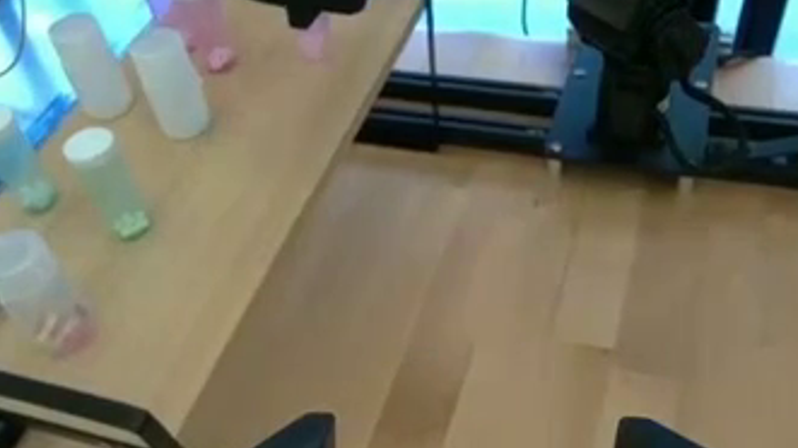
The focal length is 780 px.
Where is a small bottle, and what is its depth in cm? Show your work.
Location: (92, 152)
Endpoints: (79, 131), (143, 230)
Size in the image = sqrt((143 - 79)^2 + (230 - 131)^2) = 118 px
Physical size: about 6.5 cm
Distance from the camera = focal length * physical size / size in the image = 780 * 6.5 / 118 = 43.0 cm
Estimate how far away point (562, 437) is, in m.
0.503
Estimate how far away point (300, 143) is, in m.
0.484
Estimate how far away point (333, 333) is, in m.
0.575
